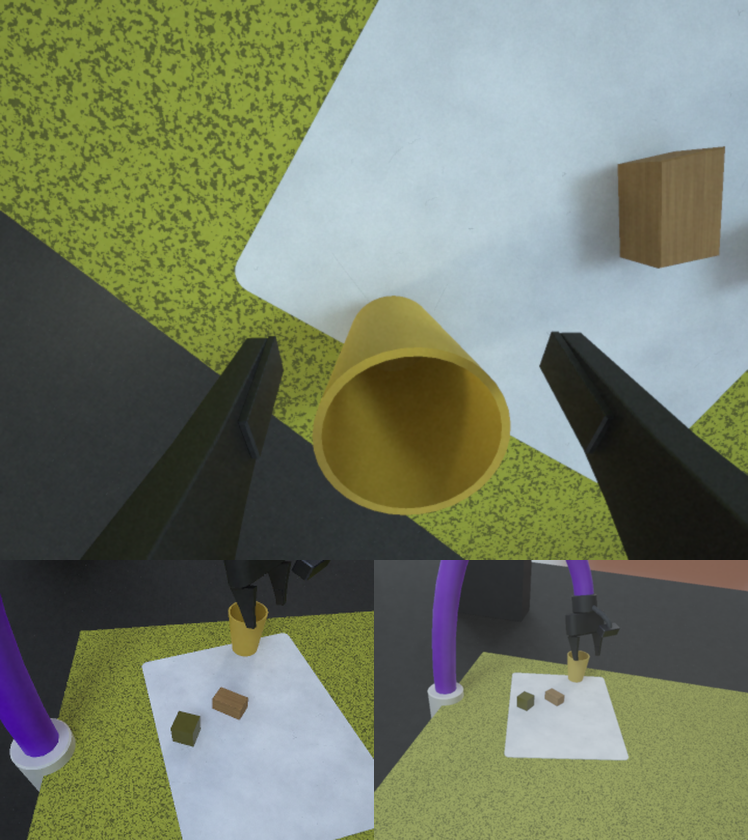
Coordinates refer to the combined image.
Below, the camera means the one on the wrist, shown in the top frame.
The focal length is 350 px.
> Moving forward 50 mm along where it's aimed, does the hand stay short of the block? Answer yes or no.
Yes
> Can you tell me the distance from the gripper's fingers to the cup?
I estimate 79 mm.
> what sideways move puts the gripper in line with the block?
I'd say 120 mm right.
